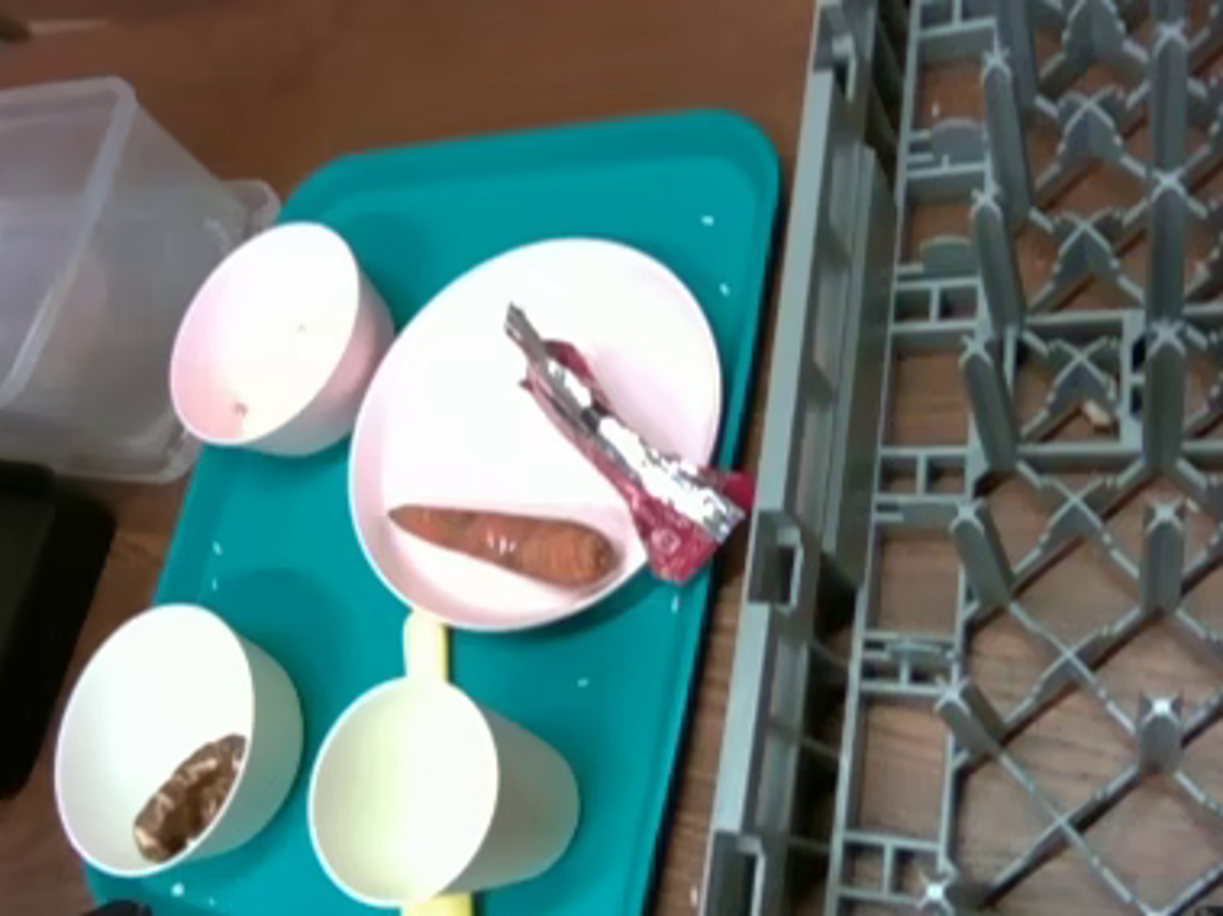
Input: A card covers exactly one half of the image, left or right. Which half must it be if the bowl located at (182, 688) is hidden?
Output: left
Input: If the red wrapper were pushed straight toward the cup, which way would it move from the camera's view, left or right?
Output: left
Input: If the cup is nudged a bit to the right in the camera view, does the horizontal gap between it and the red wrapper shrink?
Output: yes
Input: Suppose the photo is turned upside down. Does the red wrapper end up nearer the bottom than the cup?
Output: yes
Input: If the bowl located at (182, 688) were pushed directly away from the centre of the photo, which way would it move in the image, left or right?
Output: left
